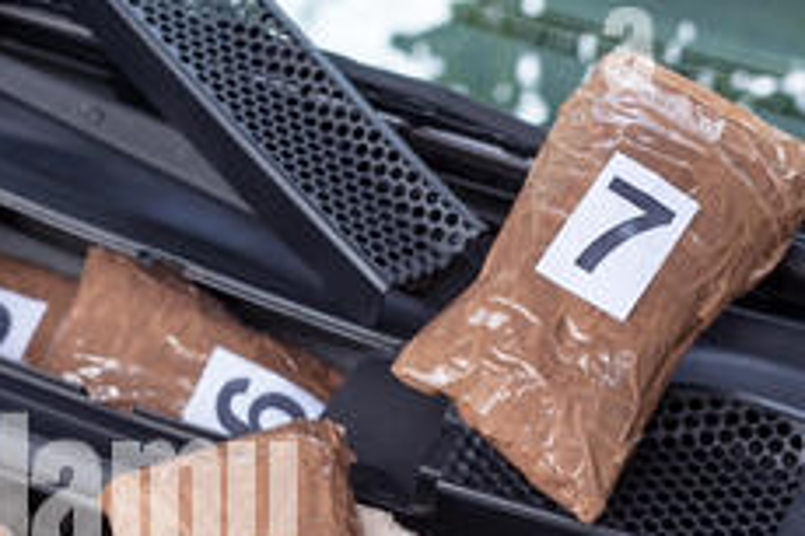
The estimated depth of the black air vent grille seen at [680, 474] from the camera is 93 centimetres.
